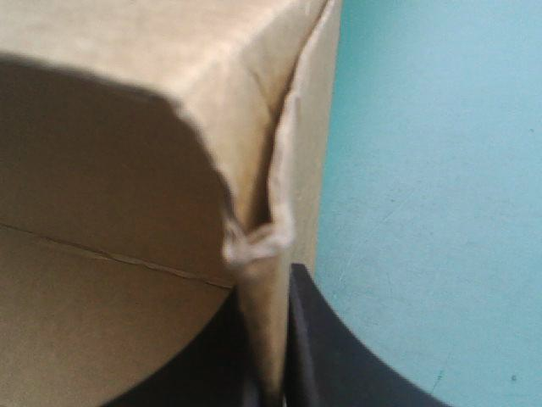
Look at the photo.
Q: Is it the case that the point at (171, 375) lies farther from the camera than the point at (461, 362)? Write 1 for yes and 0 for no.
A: 0
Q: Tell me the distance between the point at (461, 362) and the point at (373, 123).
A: 6.6 in
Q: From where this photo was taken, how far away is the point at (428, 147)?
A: 11.8 in
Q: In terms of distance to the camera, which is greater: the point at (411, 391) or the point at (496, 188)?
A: the point at (496, 188)
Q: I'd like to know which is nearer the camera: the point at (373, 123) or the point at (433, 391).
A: the point at (433, 391)
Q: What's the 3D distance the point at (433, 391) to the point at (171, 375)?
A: 7.8 in
